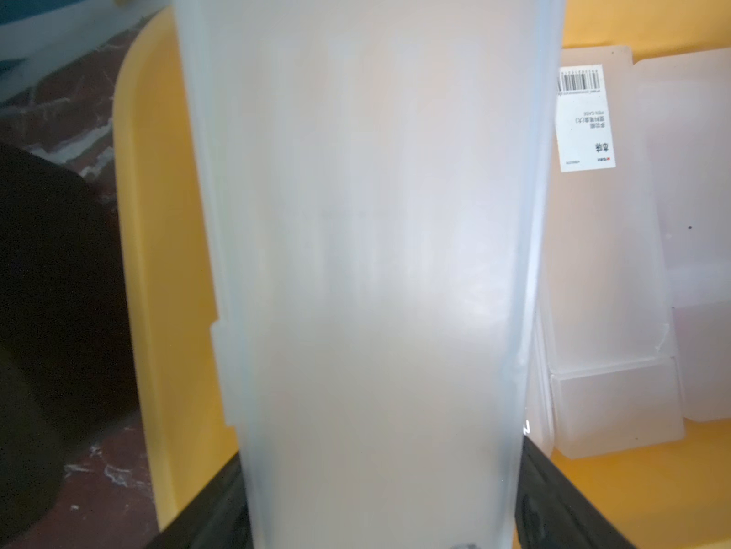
Operator: From the camera, how far is the spot at (486,96)?
[A] 13.4 centimetres
[B] 6.2 centimetres
[C] 19.8 centimetres
[D] 9.1 centimetres
Robot: [B]
Operator: Who's farther from the camera here, the spot at (663,512) or the spot at (723,204)?
[A] the spot at (663,512)
[B] the spot at (723,204)
Robot: [B]
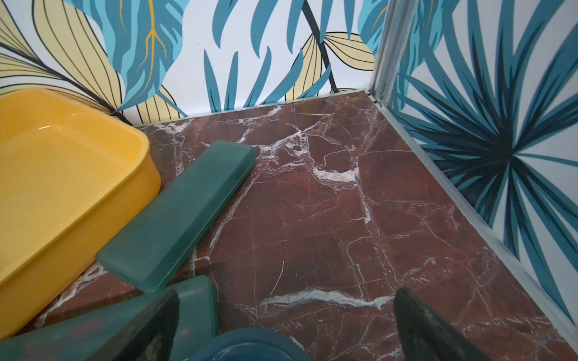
Operator: From the camera, how far is the spot at (248,157)?
[A] 13.7 centimetres
[B] 6.3 centimetres
[C] 65.0 centimetres
[D] 29.8 centimetres
Robot: [D]
Operator: Who's farther from the camera here, the spot at (440,184) or the spot at (207,36)?
[A] the spot at (440,184)
[B] the spot at (207,36)
Robot: [B]
